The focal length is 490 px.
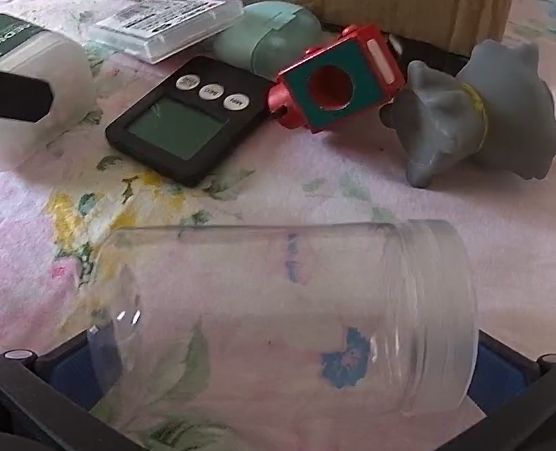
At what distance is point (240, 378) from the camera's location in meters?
0.114

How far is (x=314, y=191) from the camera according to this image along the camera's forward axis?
19.2 cm

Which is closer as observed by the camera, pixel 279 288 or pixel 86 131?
pixel 279 288

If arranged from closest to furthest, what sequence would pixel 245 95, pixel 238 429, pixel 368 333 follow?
pixel 368 333
pixel 238 429
pixel 245 95

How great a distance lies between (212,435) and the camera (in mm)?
132

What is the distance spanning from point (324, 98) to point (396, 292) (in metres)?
0.091

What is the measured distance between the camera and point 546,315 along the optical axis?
15.5 centimetres

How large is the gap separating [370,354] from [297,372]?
0.018 metres

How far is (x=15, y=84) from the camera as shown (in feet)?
0.525

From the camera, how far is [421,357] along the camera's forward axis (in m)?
0.108

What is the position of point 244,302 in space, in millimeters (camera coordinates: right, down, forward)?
(-8, 18, 114)

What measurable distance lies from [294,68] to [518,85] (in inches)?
3.45

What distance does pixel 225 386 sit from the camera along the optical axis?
114 millimetres

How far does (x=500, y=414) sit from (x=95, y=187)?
0.171 metres

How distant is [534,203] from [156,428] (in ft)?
0.539

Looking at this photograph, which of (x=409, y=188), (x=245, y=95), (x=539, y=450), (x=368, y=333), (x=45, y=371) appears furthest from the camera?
(x=245, y=95)

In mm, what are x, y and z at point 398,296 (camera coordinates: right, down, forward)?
(28, 17, 114)

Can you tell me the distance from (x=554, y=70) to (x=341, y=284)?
22.3 centimetres

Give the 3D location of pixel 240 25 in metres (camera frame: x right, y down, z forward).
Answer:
(-0.019, -0.097, 0.228)

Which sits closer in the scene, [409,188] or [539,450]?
[539,450]

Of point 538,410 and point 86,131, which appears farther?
point 86,131

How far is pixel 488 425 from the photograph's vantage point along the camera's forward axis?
6.6 cm

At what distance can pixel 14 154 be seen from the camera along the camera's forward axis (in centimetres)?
19.3
